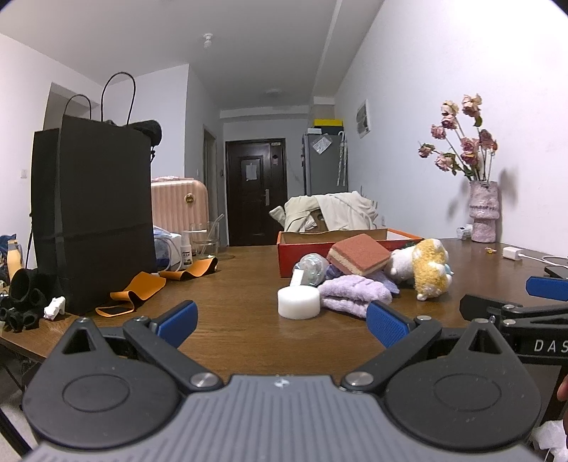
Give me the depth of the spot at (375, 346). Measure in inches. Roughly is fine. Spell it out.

ten inches

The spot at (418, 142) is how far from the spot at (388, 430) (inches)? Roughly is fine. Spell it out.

seventy inches

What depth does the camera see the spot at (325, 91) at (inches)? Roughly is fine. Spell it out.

one hundred forty-one inches

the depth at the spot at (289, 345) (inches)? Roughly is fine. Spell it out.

eleven inches

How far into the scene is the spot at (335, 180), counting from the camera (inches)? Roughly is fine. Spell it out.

one hundred thirty-three inches

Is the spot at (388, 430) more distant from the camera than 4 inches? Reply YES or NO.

NO

